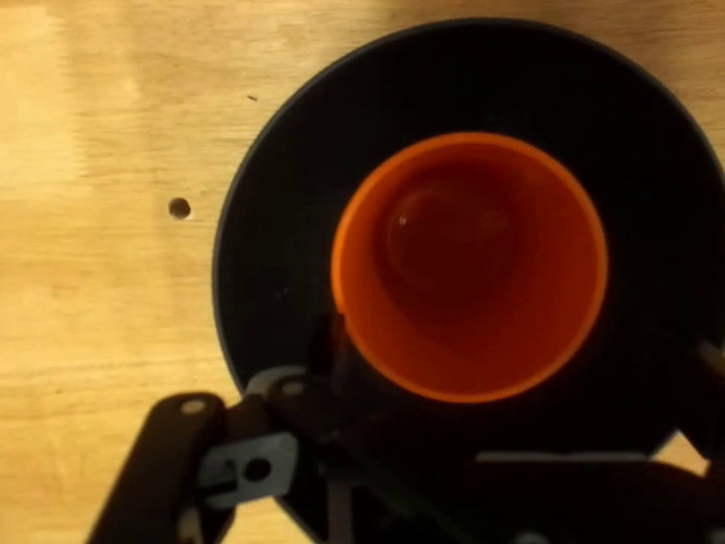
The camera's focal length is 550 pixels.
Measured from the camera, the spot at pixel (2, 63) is 24 centimeters away.
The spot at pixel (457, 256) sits 23 centimeters from the camera.
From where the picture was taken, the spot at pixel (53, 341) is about 26 centimeters away.
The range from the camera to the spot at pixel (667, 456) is 26 centimeters.
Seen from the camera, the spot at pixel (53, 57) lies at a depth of 24 centimeters.
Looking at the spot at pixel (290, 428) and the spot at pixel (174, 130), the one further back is the spot at pixel (174, 130).
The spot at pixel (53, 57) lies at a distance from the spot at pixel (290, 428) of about 21 centimeters.
